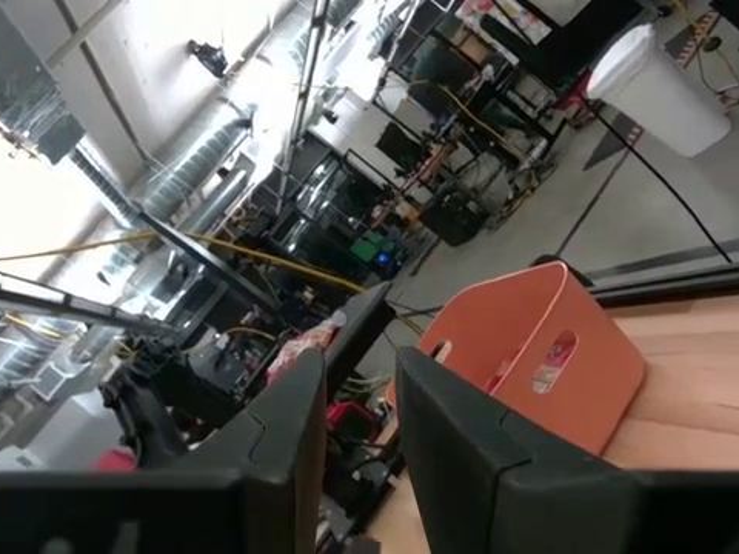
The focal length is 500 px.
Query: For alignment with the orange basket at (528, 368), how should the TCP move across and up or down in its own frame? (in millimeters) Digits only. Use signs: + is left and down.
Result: -164, 158
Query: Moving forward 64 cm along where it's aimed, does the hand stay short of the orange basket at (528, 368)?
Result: Nope
